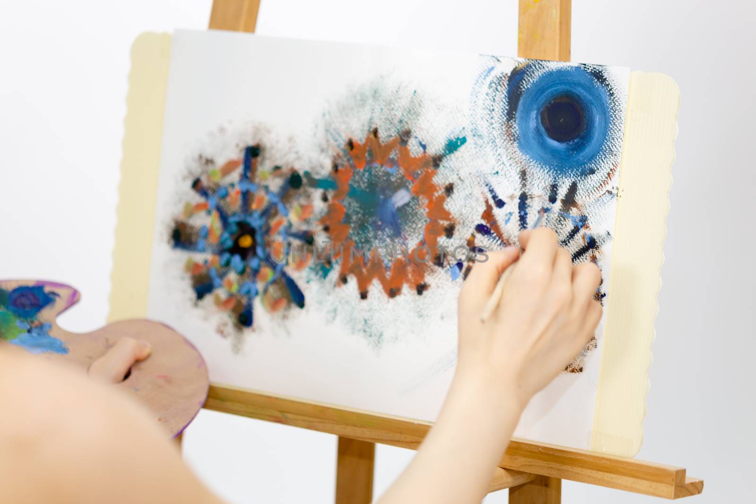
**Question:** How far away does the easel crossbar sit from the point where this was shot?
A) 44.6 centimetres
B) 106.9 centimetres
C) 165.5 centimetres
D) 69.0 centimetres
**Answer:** B

